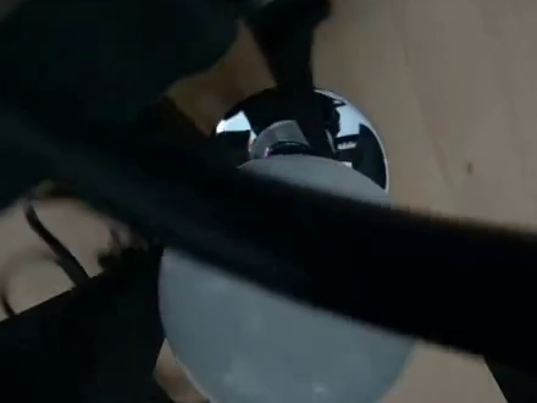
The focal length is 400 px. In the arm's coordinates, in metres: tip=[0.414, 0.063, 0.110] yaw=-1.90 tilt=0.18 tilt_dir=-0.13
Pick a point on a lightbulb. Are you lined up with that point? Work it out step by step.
Lightbulb: pixel (273, 318)
Spot straight below the gripper: (302, 182)
Gap right in the picture ≈ -0.010 m
Gap up in the picture ≈ -0.005 m
Picture right, in the arm's axes = (cos(yaw), sin(yaw)) = (cos(-1.90), sin(-1.90)) = (-0.323, -0.946)
Picture up, in the arm's axes = (-sin(yaw), cos(yaw)) = (0.946, -0.323)
Move = gap right · picture right + gap up · picture up = -0.010 · (-0.323, -0.946) + (-0.005) · (0.946, -0.323) = (-0.001, 0.011) m
Target = tip + move = (0.414, 0.063) + (-0.001, 0.011) = (0.413, 0.074) m
Length of the move = √((-0.001)² + 0.011²) = 0.011 m
Lined up (within 0.02 m)? 0.011 < 0.02, so yes
